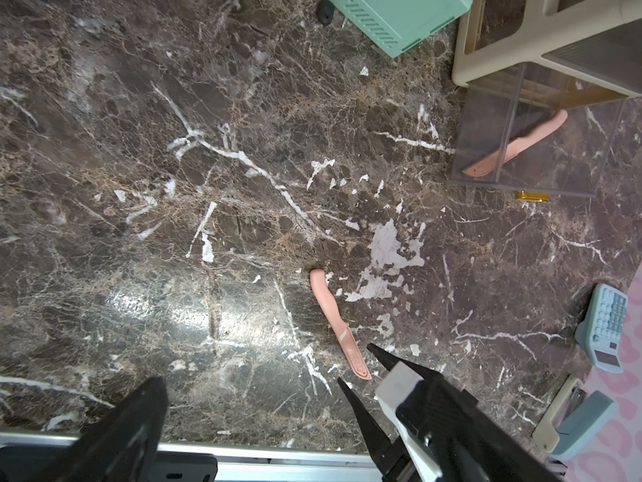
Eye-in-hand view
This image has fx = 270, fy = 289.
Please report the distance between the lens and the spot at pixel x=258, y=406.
30.8 centimetres.
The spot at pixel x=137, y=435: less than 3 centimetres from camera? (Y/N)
N.
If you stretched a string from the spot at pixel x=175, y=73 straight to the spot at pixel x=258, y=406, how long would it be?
32.9 centimetres.
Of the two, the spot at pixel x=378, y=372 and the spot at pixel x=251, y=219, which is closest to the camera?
The spot at pixel x=251, y=219.
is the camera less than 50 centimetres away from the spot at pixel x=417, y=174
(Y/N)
Y.
